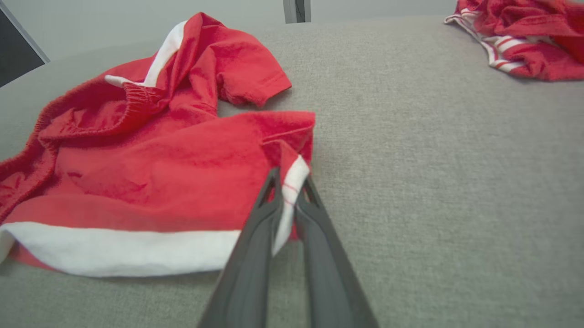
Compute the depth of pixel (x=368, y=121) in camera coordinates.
16.8 cm
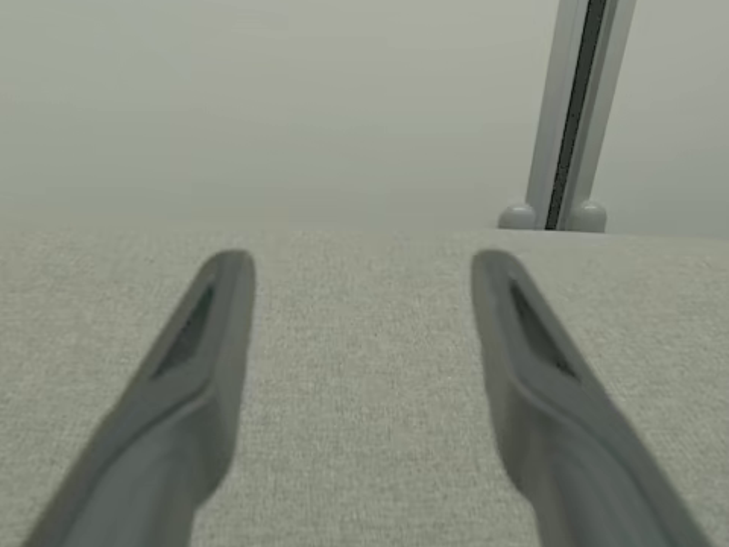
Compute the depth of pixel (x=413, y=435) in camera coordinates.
29.2 cm
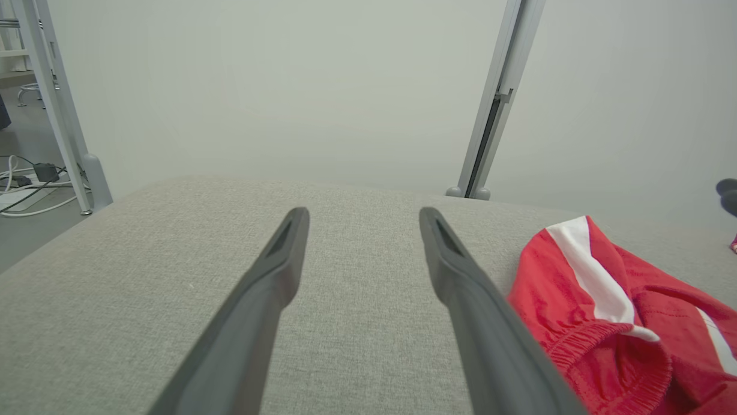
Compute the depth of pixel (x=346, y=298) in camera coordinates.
25.1 cm
